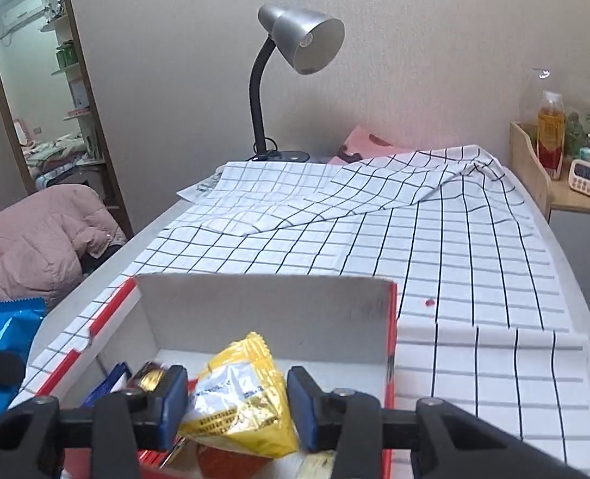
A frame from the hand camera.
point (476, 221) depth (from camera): 67 centimetres.
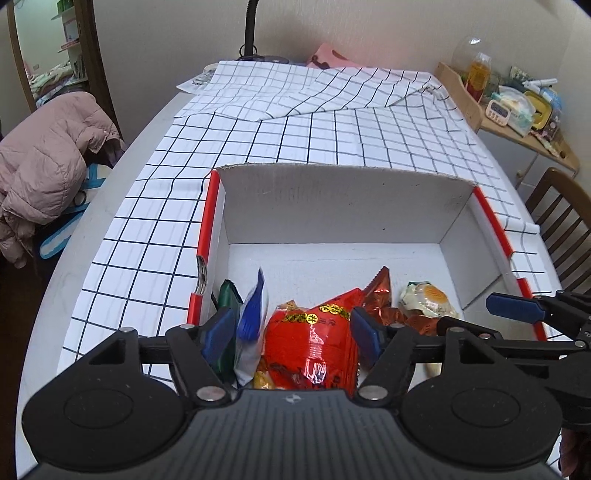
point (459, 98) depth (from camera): 63 centimetres.
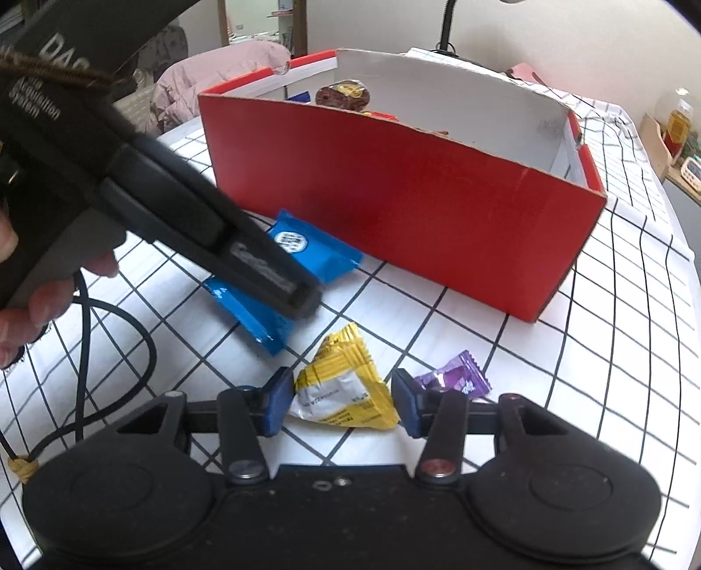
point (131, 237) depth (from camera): 25 centimetres.
